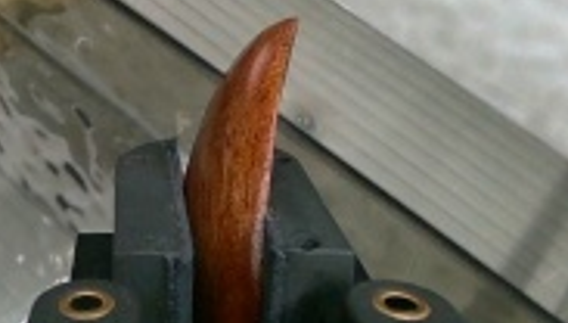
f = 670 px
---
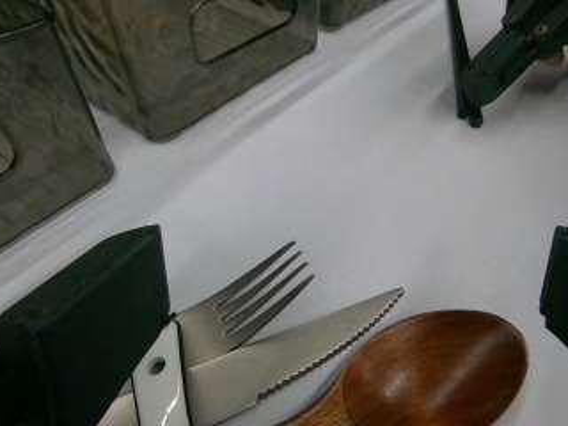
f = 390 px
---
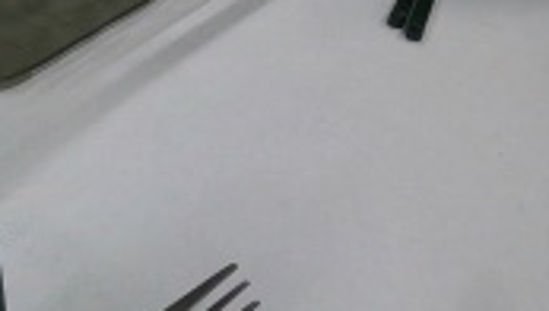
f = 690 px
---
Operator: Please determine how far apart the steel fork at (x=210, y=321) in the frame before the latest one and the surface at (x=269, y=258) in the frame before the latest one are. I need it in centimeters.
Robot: 3.6 cm
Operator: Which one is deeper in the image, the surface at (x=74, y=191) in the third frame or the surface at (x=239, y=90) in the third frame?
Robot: The surface at (x=239, y=90) in the third frame
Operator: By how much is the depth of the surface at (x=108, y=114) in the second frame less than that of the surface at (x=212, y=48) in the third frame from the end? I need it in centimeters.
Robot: 5.9 cm
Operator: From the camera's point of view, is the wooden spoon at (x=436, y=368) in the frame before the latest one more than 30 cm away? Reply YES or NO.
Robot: NO
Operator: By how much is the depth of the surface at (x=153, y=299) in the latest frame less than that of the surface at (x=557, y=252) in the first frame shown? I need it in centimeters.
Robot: 11.7 cm
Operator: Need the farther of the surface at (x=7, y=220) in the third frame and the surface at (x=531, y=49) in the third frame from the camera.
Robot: The surface at (x=531, y=49) in the third frame
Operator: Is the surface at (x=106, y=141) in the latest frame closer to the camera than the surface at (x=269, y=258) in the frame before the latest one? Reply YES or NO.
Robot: NO
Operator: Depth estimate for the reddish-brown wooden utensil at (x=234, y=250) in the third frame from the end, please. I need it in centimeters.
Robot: 8.3 cm
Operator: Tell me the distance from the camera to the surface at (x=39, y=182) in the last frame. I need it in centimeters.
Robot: 18.6 cm
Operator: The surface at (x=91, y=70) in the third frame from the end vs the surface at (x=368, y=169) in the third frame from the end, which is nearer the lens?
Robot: The surface at (x=91, y=70) in the third frame from the end
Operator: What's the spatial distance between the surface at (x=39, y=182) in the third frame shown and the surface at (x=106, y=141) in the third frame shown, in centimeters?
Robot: 2.3 cm
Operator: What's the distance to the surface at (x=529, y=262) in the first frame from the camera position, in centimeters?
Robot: 27.2 cm
